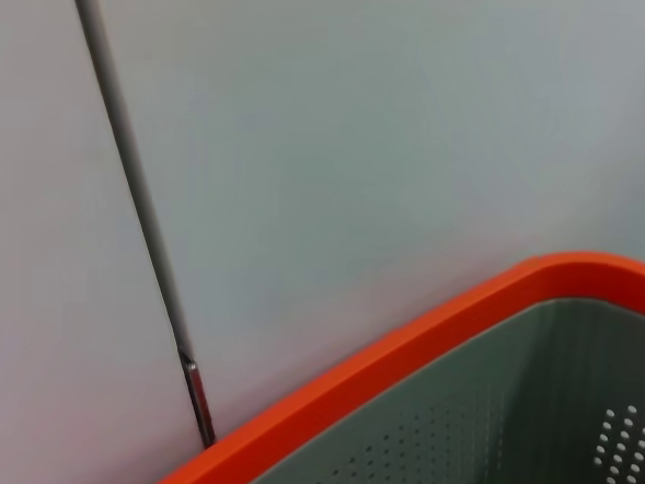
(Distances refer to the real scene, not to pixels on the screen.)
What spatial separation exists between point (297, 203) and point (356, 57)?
59mm

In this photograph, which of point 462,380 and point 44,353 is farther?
point 462,380

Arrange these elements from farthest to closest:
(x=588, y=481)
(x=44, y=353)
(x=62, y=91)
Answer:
(x=588, y=481) > (x=44, y=353) > (x=62, y=91)

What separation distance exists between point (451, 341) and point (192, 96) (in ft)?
0.564

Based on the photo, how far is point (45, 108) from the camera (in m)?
0.194

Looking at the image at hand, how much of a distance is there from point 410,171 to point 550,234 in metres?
0.130

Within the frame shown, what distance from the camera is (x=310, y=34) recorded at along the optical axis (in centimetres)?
23.5

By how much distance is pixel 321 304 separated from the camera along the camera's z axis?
29.4 cm

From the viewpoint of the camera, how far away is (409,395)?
12.40 inches

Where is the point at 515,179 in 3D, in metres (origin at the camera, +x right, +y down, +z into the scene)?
(0.098, -0.032, 0.340)

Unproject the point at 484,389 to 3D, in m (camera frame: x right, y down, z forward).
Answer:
(0.085, 0.078, 0.352)

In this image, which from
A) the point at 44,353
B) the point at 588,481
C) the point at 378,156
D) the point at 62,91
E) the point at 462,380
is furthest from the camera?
the point at 588,481

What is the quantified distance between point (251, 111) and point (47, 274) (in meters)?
0.086

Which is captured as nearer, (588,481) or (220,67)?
(220,67)

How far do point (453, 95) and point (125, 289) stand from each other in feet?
0.521

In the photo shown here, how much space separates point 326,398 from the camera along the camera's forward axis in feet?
0.919

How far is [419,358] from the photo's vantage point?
1.011 feet

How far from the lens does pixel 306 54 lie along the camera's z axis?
0.779 ft

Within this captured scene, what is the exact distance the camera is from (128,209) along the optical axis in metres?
0.222

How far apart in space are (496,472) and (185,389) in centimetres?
22.1

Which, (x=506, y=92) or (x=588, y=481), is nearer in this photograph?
(x=506, y=92)

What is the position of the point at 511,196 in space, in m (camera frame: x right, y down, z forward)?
(0.097, -0.023, 0.345)

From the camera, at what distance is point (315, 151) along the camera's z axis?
257mm
